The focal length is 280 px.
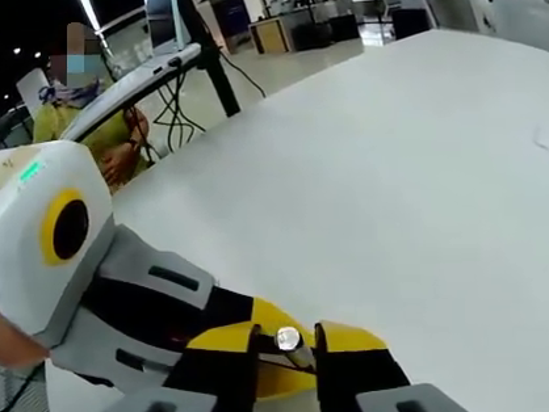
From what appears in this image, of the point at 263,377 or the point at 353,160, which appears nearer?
the point at 263,377

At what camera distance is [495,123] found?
0.815 feet

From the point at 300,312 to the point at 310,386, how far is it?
61mm

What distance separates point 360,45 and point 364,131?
14.065ft

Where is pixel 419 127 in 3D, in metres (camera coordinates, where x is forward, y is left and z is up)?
(0.288, -0.171, 0.092)

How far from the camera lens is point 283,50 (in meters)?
4.30

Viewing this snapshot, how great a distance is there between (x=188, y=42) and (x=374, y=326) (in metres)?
0.40

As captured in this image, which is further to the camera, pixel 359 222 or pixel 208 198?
pixel 208 198

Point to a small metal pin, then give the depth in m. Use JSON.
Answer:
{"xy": [286, 337], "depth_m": 0.105}

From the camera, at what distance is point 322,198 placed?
25.1 centimetres

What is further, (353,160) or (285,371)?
(353,160)

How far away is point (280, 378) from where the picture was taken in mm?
114

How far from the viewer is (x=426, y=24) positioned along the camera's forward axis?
2.87 meters

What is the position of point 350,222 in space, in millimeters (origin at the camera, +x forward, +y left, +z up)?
(220, -61, -13)

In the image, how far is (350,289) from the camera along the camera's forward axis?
0.18 m

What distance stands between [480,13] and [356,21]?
345.0 centimetres

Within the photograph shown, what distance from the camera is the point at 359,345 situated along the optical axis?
0.09 metres

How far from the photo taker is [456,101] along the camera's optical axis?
0.31m
